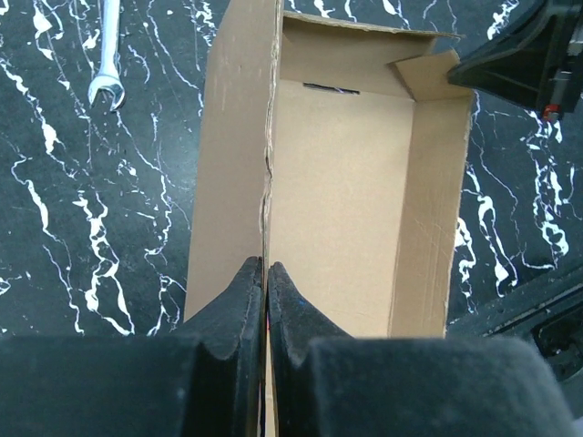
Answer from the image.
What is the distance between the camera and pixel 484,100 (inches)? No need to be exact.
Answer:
17 in
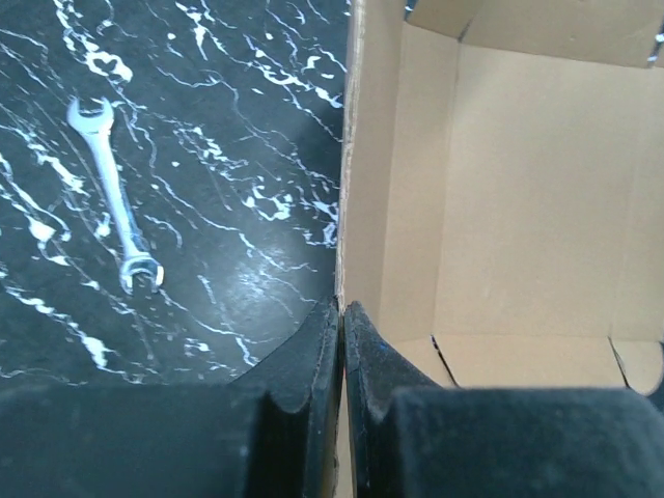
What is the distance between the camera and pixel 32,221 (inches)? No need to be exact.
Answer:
15 in
